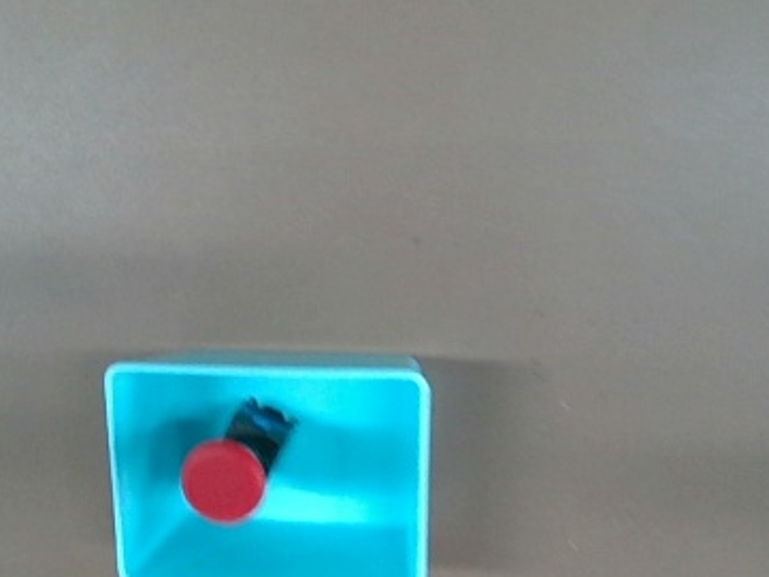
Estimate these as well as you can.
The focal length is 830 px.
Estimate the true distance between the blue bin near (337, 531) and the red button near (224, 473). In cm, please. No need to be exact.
roughly 10 centimeters
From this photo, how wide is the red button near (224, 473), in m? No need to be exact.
roughly 0.04 meters
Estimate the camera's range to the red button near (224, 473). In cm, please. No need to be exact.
roughly 36 centimeters
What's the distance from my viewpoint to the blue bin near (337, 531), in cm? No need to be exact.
roughly 43 centimeters
